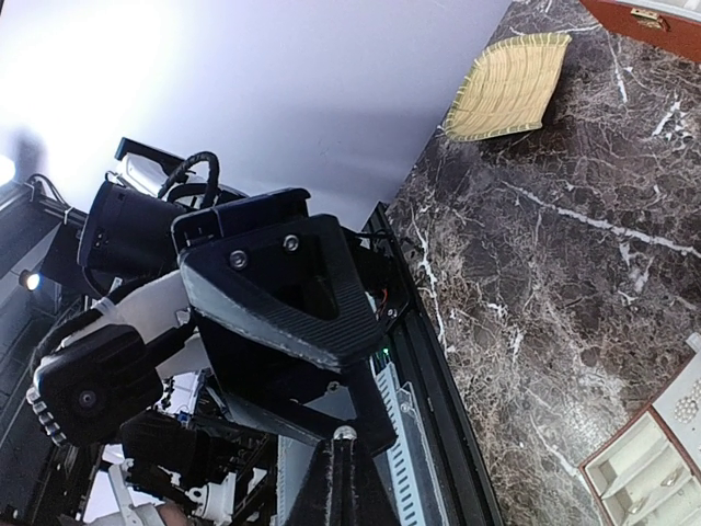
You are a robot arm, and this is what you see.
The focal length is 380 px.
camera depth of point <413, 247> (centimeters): 54.8
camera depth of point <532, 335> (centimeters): 28.8
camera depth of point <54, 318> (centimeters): 322.2
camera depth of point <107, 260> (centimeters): 18.9
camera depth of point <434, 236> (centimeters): 50.2
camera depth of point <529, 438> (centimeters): 24.6
